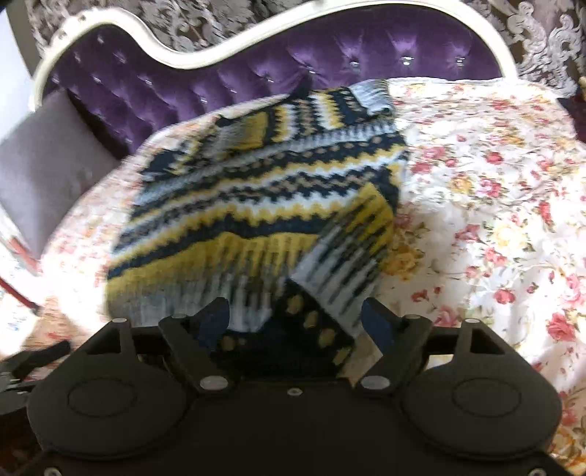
Q1. At what distance from the camera does the spot at column 479, row 211 appear, in cm? Reply in plain English.
A1. The scene depth at the spot at column 479, row 211 is 18.3 cm.

Q2. How far from the camera would you say the spot at column 177, row 121 is, in cm? Reply in plain English.
A2. In camera coordinates, the spot at column 177, row 121 has a depth of 63.1 cm.

Q3. Find the depth of the spot at column 310, row 203. (in cm) Reply in plain English.
A3. From the viewpoint of this photo, the spot at column 310, row 203 is 24.2 cm away.

Q4. is the spot at column 398, row 236 further away than 30 cm from cam
(yes/no)
A4. No

Q5. More than 10 cm between the camera and the spot at column 393, row 364? (yes/no)
A5. No

